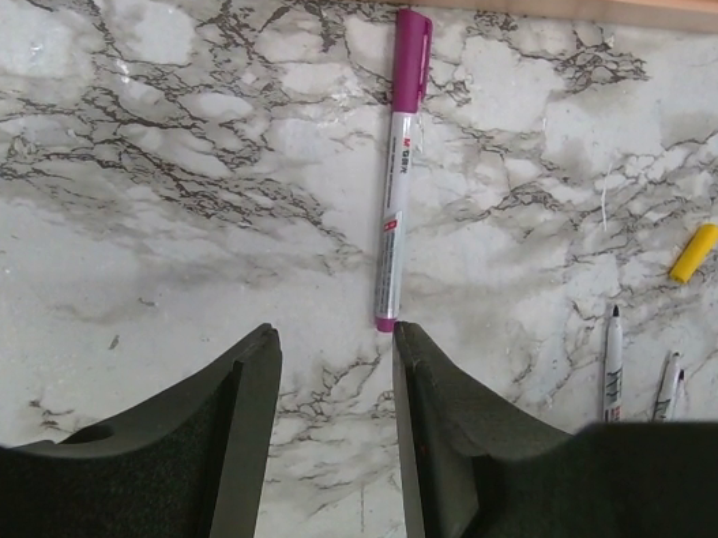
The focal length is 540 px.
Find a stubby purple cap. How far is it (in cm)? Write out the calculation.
Position in the image: (414, 27)
Opposite edges: (408, 112), (415, 13)
Apparent span = sqrt((415 - 408)**2 + (112 - 13)**2) = 99 px
Actual span ~ 4.0 cm
Depth = focal length * actual span / apparent span = 540 * 4.0 / 99 = 21.8 cm
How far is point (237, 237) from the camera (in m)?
0.219
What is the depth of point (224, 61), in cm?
20.1
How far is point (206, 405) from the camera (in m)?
0.088
